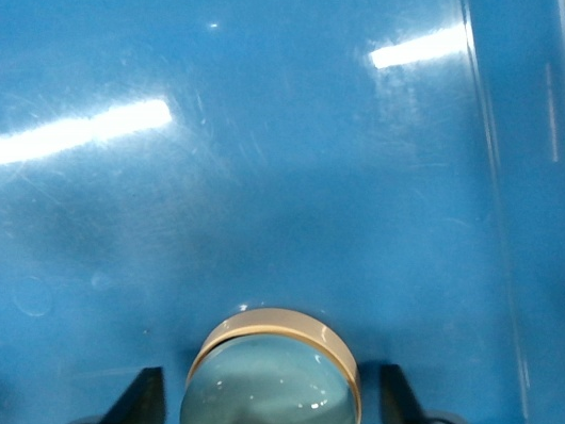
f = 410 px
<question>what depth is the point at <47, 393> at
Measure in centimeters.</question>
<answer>approximately 17.1cm</answer>
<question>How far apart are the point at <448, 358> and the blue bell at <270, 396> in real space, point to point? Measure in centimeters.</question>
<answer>approximately 6.7cm</answer>
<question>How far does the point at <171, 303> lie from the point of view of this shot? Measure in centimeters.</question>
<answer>approximately 15.5cm</answer>
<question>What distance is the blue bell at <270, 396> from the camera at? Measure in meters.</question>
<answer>approximately 0.123m</answer>
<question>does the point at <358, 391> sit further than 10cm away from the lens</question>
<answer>yes</answer>
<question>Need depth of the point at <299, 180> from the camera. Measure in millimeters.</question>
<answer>approximately 139mm</answer>
